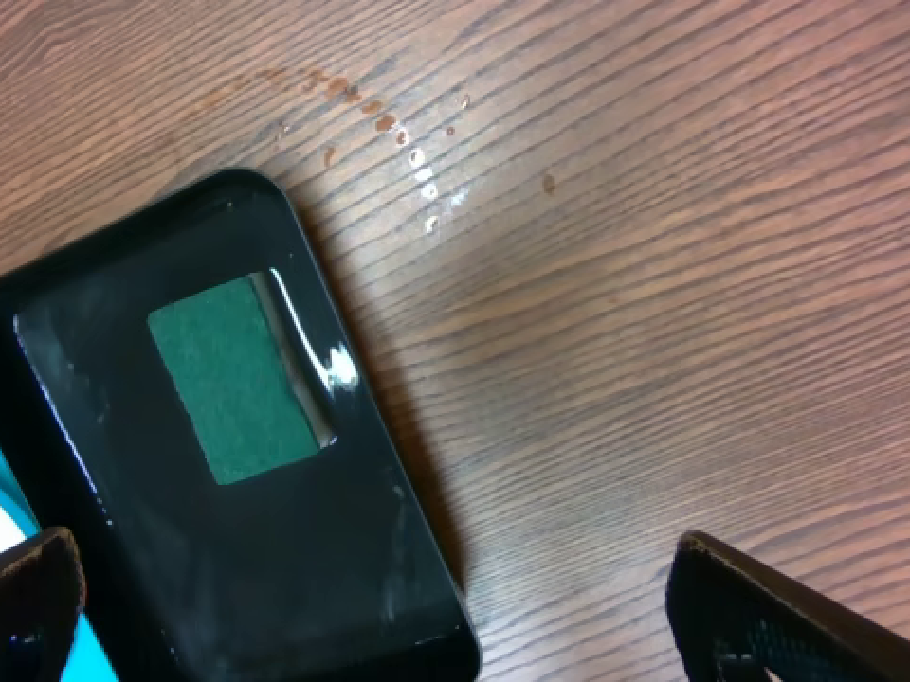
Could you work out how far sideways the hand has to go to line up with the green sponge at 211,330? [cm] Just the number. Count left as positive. 7.6
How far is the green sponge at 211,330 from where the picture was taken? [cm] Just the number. 28.5
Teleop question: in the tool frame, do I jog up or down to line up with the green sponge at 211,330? down
